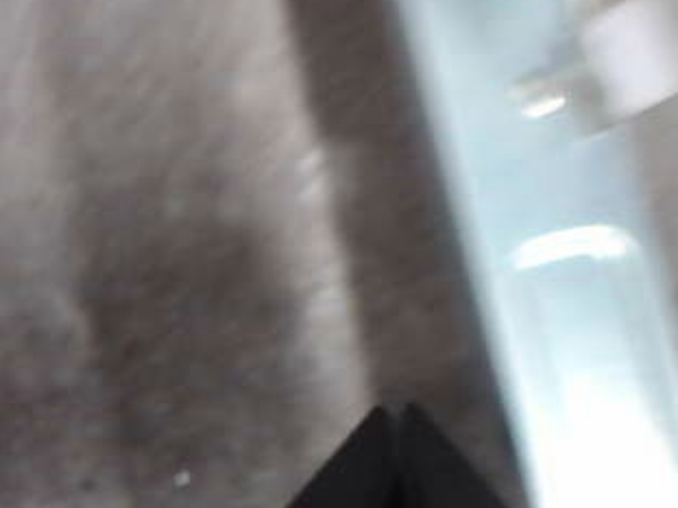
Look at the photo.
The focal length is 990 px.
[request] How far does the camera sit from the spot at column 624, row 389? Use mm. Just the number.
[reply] 132
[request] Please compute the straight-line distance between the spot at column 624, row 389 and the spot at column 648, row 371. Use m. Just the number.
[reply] 0.005
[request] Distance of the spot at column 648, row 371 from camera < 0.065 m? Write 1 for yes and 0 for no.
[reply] 0
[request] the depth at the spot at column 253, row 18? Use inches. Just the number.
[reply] 6.5
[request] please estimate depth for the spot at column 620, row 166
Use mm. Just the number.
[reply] 138
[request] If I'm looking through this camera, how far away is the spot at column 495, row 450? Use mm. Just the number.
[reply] 171
